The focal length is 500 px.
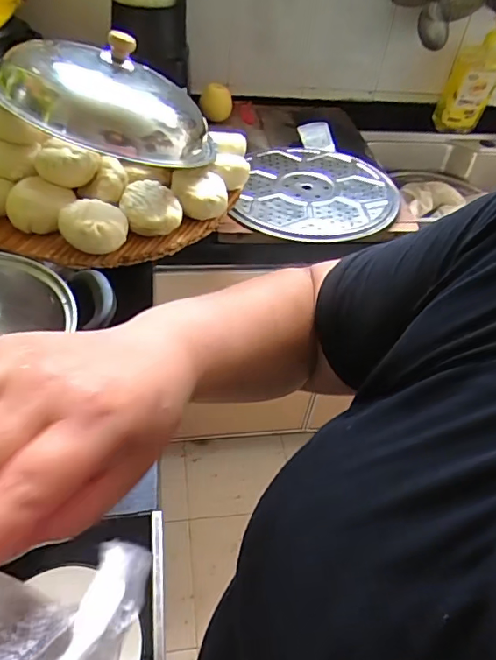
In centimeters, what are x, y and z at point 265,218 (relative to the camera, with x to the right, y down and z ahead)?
(3.1, -20.2, 90.3)

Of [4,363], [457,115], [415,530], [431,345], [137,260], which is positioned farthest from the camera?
[457,115]

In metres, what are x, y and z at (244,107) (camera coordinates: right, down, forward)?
(-0.008, -0.558, 1.252)

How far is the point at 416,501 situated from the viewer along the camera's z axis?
21.1 cm

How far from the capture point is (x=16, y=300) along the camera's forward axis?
0.64 metres

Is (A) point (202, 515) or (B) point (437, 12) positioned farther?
(A) point (202, 515)

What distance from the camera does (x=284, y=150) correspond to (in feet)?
3.58

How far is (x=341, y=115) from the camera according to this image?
1297 millimetres

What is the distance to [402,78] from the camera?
1.33 m

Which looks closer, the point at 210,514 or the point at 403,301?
the point at 403,301

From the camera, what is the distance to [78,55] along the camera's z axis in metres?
0.66

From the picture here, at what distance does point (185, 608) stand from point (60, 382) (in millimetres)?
1197

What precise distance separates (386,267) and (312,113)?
1.10 m

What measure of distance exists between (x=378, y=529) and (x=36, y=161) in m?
0.63

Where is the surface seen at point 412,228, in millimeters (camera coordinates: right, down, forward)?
(309, -192, 941)

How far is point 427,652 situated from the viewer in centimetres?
18.2

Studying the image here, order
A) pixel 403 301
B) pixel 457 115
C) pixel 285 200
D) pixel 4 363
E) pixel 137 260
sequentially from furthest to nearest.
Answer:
pixel 457 115 → pixel 285 200 → pixel 137 260 → pixel 403 301 → pixel 4 363

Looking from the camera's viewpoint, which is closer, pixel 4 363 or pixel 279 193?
pixel 4 363

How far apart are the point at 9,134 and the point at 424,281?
598 millimetres

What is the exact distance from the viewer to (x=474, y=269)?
0.25 metres

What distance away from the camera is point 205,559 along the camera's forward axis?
1.27 m

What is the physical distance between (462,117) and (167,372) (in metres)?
1.36

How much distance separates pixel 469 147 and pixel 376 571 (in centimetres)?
138.2
